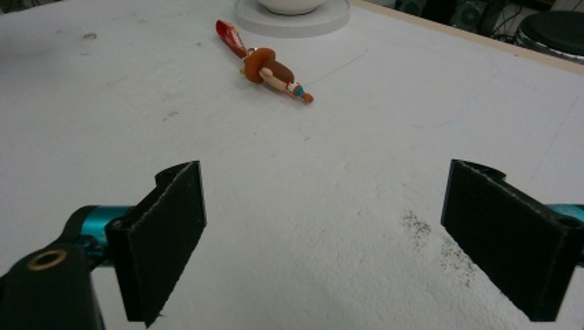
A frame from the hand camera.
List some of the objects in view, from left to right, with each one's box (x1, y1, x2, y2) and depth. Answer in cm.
- brown toy figurine: [216, 21, 314, 103]; 28.6 cm
- white round base: [236, 0, 350, 38]; 40.0 cm
- black round stool: [515, 11, 584, 65]; 81.2 cm

